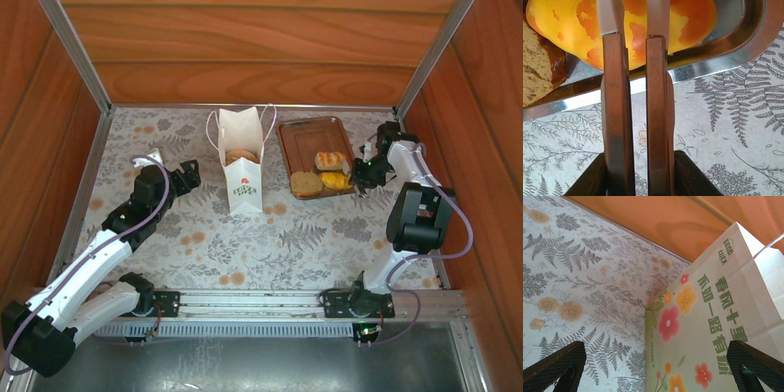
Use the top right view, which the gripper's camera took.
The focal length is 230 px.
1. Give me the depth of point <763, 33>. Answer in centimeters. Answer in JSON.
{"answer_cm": 13.6}
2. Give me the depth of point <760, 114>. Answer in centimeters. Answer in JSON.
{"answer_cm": 16.8}
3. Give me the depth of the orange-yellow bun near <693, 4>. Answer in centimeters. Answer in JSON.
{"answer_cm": 12.0}
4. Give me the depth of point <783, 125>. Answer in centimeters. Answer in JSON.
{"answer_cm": 16.8}
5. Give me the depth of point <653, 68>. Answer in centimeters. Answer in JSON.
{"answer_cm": 7.8}
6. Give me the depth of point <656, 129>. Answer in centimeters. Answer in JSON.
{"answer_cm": 7.7}
